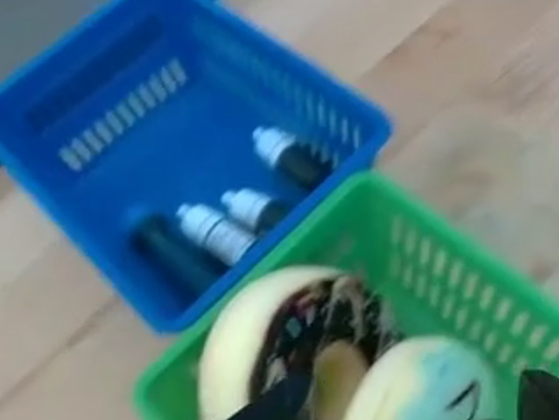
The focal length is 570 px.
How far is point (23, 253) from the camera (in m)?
0.279
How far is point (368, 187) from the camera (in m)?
0.203
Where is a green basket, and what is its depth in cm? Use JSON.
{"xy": [371, 232], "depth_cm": 22.1}
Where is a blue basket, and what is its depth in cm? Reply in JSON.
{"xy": [115, 127], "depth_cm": 28.7}
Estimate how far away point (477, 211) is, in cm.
25.7
